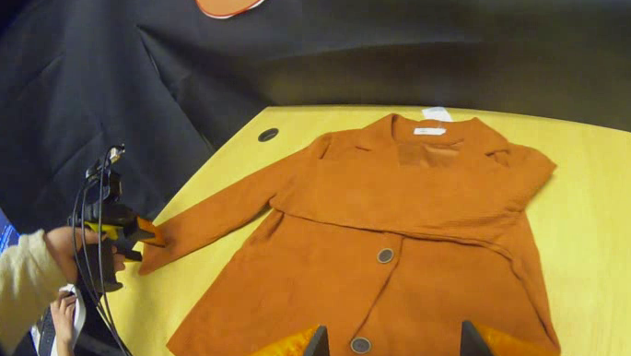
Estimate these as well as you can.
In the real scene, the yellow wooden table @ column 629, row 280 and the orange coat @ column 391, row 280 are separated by 29.9 cm, point to point.
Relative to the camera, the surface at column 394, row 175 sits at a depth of 44.4 cm.
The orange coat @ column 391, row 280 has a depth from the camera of 31.0 cm.
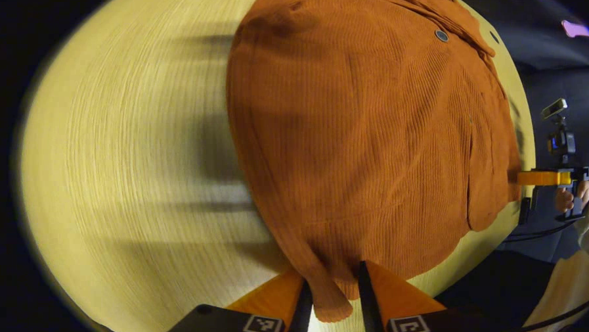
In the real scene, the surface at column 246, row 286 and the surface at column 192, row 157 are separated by 10.2 cm, point to point.
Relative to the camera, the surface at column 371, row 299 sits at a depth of 7.8 cm.
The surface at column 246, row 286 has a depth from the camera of 12.3 cm.
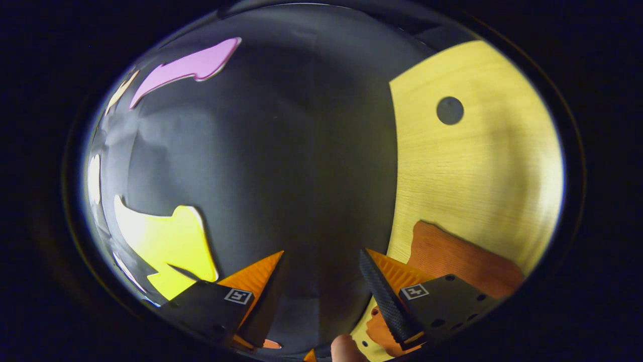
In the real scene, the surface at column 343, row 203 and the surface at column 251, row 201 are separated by 17.7 cm, point to point.
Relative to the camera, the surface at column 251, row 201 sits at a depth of 24.7 cm.
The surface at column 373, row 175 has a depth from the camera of 34.4 cm.
